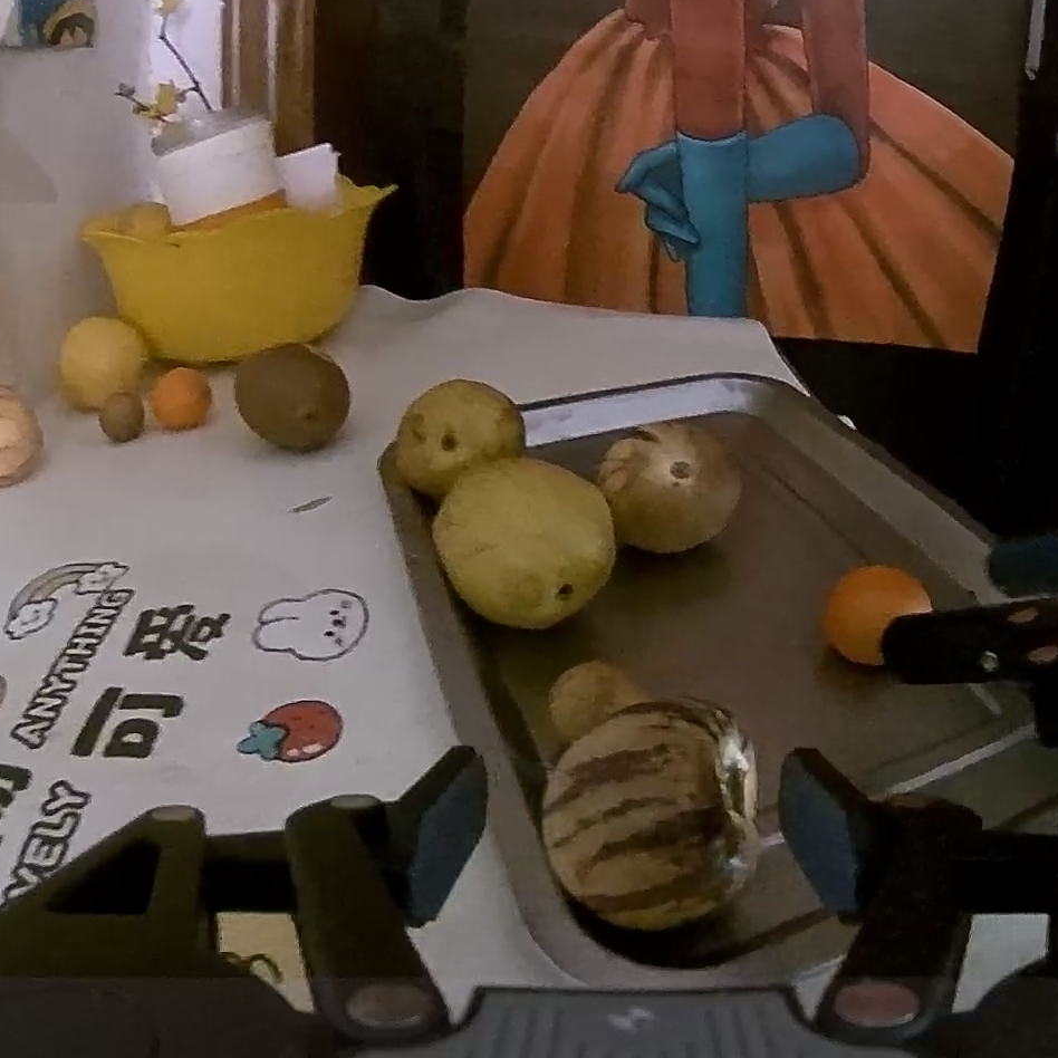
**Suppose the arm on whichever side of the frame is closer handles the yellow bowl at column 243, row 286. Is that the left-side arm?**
Yes

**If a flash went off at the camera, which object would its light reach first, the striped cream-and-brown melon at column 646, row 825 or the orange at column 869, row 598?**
The striped cream-and-brown melon

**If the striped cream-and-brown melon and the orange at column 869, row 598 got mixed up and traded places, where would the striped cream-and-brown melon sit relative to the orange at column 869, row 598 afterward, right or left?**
Right

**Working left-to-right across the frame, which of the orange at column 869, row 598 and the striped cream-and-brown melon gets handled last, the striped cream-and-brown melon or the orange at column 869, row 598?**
The orange

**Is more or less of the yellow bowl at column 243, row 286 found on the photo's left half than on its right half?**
More

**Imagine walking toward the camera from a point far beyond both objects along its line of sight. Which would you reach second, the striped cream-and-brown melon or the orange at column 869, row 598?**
The striped cream-and-brown melon

